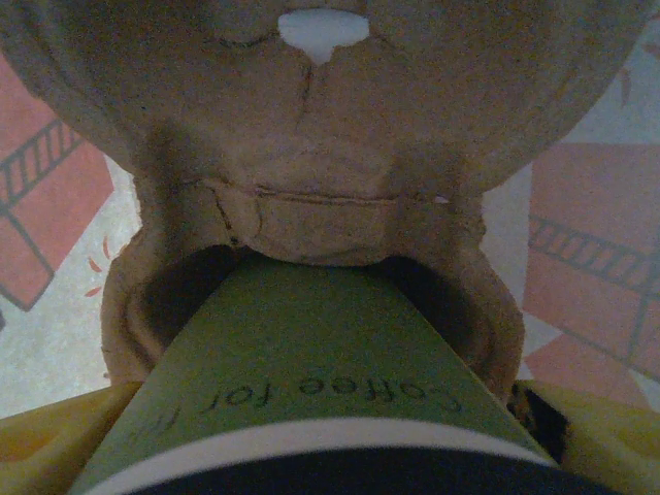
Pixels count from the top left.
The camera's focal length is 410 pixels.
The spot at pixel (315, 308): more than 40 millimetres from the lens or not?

Yes.

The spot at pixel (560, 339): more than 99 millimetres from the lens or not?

Yes.

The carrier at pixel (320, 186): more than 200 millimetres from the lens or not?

No.

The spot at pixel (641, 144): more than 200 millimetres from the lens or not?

No.

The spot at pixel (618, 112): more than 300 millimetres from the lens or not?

No.

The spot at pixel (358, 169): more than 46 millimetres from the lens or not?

Yes.

